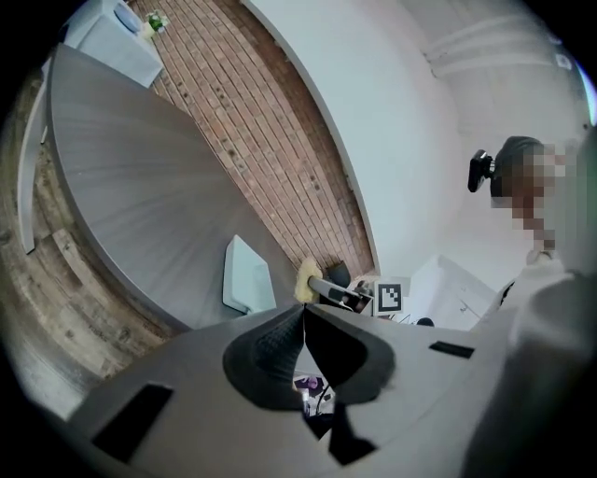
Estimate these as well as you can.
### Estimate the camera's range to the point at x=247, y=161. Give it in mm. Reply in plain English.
It's about 734 mm away.

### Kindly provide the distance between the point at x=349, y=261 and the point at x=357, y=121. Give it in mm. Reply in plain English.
My estimate is 1100 mm.

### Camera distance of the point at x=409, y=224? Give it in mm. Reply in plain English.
The depth is 1089 mm.

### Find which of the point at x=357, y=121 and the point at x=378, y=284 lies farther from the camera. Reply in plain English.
The point at x=357, y=121 is the farther one.

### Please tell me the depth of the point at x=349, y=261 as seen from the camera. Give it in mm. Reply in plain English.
Looks like 1268 mm.

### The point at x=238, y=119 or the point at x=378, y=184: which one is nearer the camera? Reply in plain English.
The nearer one is the point at x=238, y=119.

